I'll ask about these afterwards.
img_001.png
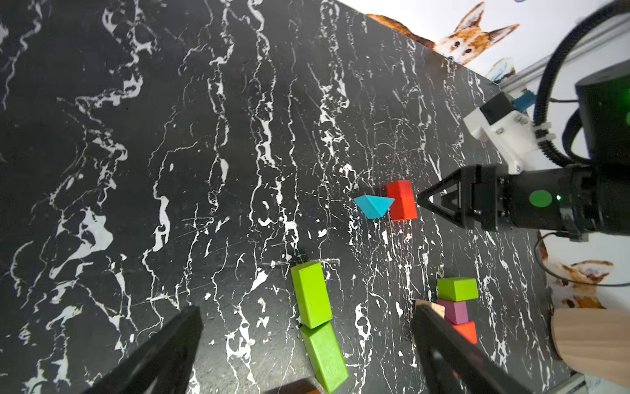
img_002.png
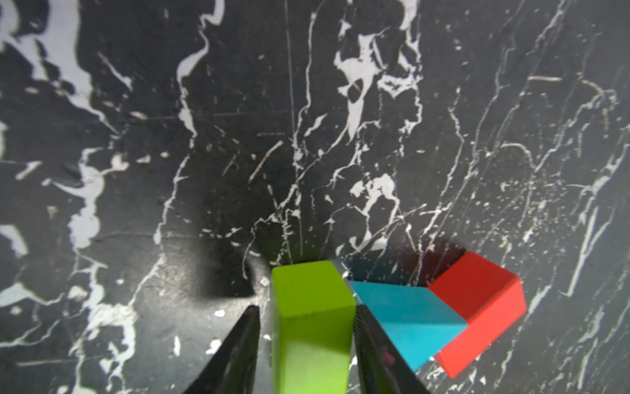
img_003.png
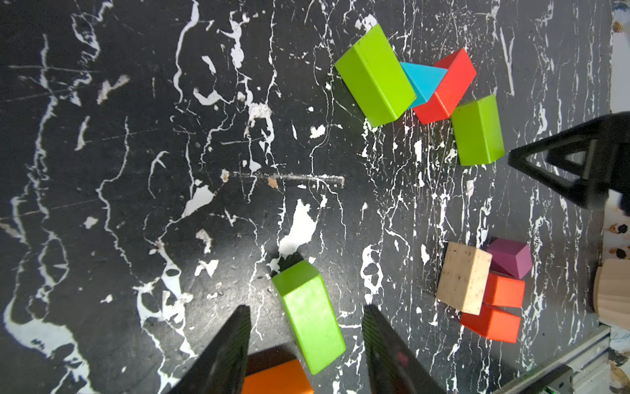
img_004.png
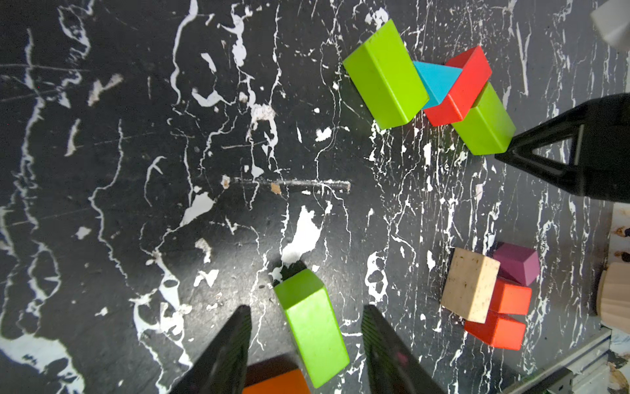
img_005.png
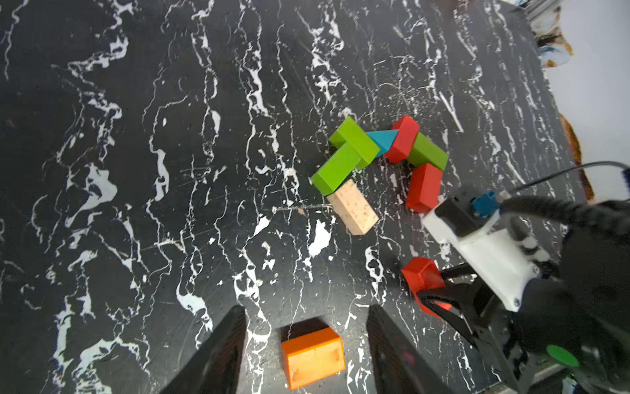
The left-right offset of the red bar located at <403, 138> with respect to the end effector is 5.3in to the right.
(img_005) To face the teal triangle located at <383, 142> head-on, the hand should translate 4.0in to the right and 0.5in up.
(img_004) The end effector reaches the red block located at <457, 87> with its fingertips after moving 4.7in to the right, 3.1in up and 5.1in forward.
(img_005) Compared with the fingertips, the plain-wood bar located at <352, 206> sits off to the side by 2.1in to the right.
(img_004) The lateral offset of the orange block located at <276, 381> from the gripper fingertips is 0.9in to the left.
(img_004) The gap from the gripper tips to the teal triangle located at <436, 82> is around 6.9in.
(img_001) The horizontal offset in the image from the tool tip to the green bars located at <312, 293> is 0.2in to the right.
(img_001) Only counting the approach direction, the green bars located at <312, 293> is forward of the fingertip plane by 4.3in.
